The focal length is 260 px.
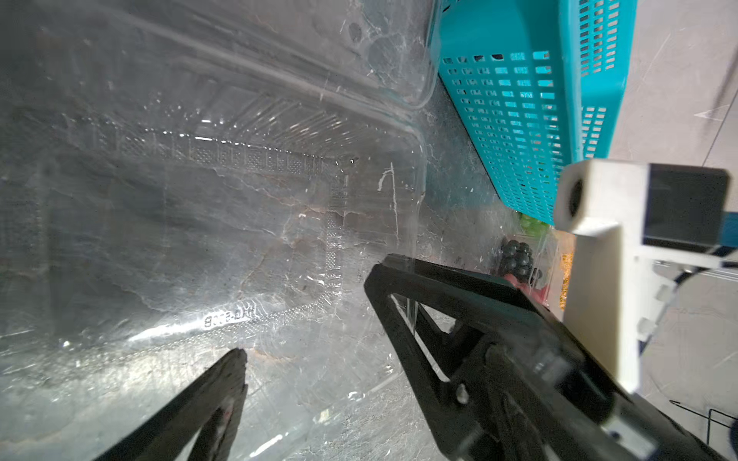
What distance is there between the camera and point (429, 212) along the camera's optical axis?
251 millimetres

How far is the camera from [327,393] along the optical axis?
194mm

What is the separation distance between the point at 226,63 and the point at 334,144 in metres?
0.067

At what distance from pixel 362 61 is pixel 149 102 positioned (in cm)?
11.8

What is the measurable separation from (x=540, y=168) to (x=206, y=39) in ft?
0.903

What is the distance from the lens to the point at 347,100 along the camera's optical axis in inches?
6.46

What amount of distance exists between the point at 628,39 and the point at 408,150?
36.2 cm

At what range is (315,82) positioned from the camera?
0.483 ft

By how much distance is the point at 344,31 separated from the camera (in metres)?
0.155

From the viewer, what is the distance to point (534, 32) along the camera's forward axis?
5.71 inches

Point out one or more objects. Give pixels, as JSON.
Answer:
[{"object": "empty clear container", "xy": [239, 199]}]

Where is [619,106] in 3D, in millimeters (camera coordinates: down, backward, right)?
(-154, -373, 364)

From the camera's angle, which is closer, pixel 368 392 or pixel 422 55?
pixel 422 55

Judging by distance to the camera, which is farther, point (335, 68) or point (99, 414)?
point (335, 68)

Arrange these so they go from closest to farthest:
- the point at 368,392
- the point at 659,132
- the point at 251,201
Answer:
the point at 251,201 → the point at 368,392 → the point at 659,132

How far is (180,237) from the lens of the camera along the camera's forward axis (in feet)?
0.376

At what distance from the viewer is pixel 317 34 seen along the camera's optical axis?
0.143 metres

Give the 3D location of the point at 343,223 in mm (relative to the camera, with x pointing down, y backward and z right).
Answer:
(2, -178, -17)
